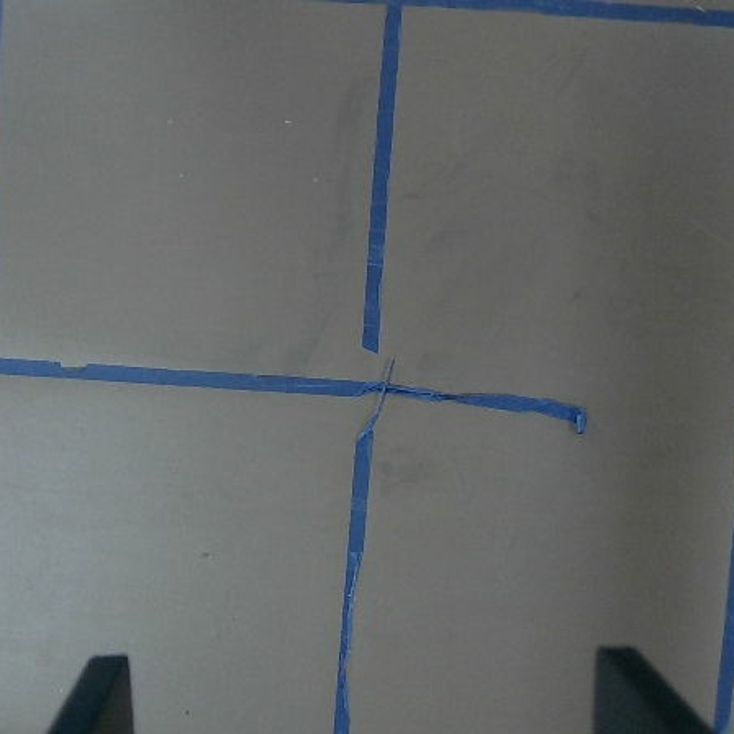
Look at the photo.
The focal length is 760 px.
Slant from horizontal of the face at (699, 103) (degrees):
0
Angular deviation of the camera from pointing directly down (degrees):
5
